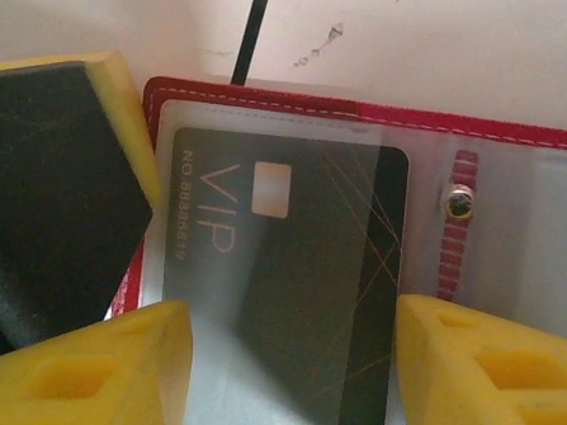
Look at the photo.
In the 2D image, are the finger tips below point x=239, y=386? no
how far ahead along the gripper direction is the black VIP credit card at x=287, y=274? 1.4 centimetres
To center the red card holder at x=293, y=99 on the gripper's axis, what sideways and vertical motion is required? 0.1 centimetres to the right, 3.2 centimetres up
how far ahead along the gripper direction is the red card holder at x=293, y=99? 3.2 centimetres
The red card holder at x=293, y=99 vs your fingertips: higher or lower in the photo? higher
